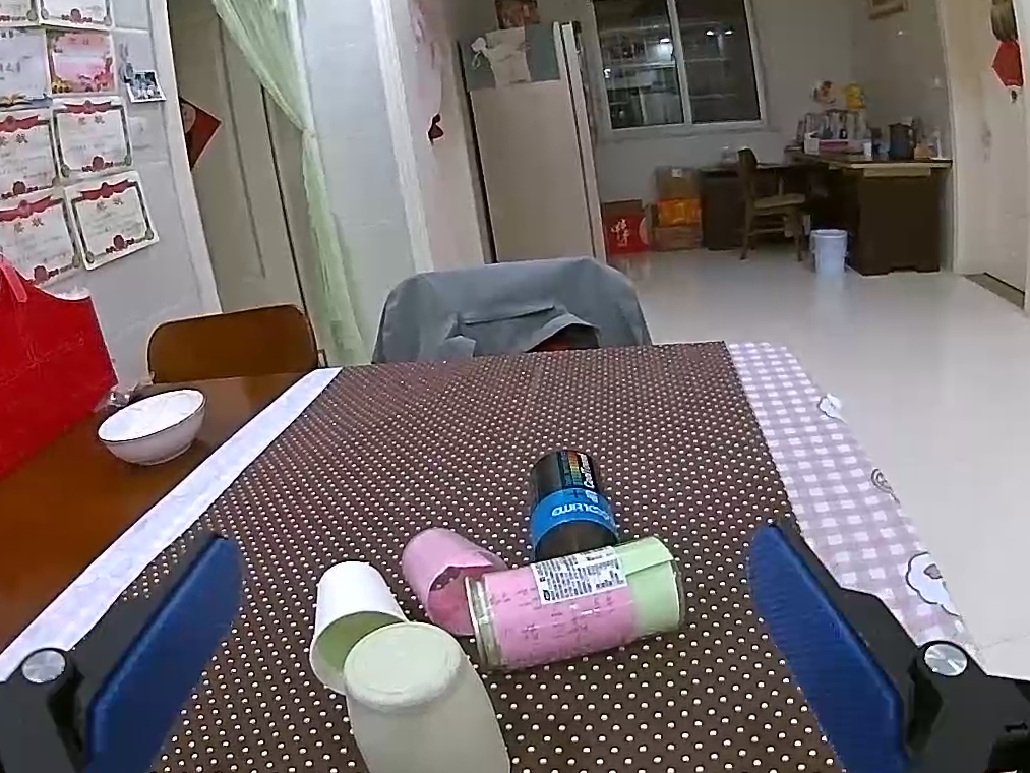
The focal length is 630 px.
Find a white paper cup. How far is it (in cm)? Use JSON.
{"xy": [427, 733], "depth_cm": 24.9}
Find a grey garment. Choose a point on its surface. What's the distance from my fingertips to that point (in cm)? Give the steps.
Where the fingertips would meet: pixel (499, 529), depth ≈ 12.9 cm
Grey garment: pixel (494, 307), depth ≈ 118.7 cm
Forward = object depth − fingertip depth = 118.7 − 12.9 = 105.8 cm
Right of the fingertips ≈ -0.1 cm
Down from the fingertips ≈ -12.8 cm
Distance = √(forward² + right² + down²) = √(105.8² + (-0.1)² + (-12.8)²) = 106.6 cm
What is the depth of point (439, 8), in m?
3.307
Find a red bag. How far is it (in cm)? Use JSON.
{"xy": [37, 371], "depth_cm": 87.3}
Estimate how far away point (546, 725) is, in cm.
32.8
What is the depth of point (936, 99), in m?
3.100
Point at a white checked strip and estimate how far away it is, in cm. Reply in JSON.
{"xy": [850, 518], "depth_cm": 45.1}
